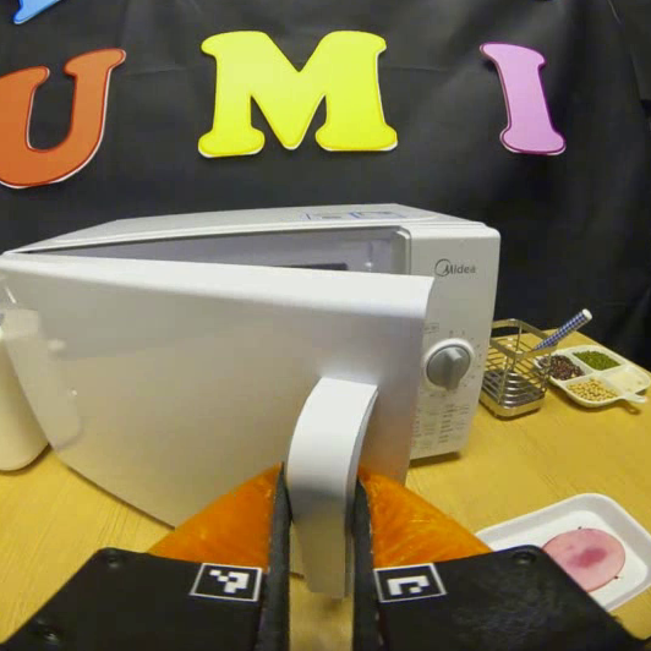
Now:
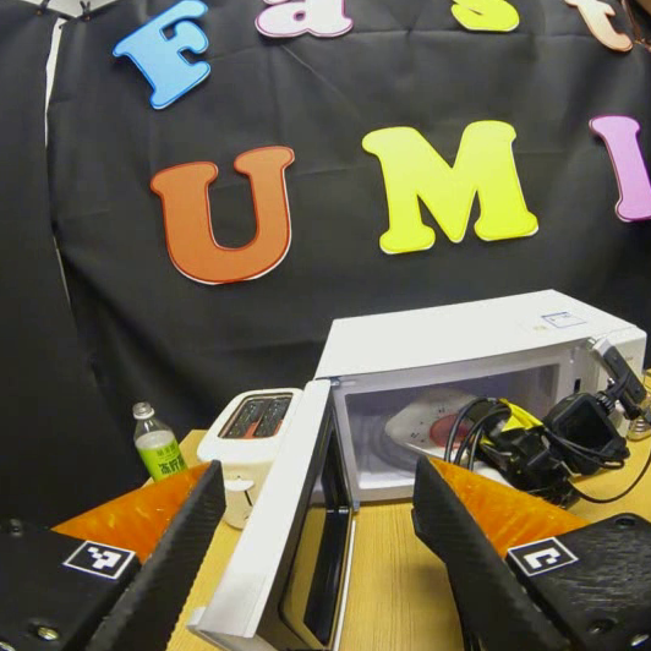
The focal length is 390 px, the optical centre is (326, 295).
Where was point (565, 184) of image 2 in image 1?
[440, 102]
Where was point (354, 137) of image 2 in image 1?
[195, 40]
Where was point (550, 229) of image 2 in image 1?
[412, 147]
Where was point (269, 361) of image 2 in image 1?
hidden
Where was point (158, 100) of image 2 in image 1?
[20, 16]
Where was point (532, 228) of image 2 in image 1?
[389, 143]
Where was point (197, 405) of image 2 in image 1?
out of view
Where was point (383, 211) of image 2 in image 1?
[209, 111]
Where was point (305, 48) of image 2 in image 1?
out of view
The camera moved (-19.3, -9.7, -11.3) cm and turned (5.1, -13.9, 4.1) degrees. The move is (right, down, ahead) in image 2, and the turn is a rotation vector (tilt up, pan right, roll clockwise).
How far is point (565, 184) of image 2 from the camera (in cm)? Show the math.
Same point in image 1: (440, 102)
Lens distortion: too large to triangulate
Depth by eye: about 71.0 cm
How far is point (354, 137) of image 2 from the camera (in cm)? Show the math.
Same point in image 1: (195, 40)
Lens distortion: too large to triangulate
Depth by eye: about 74.1 cm
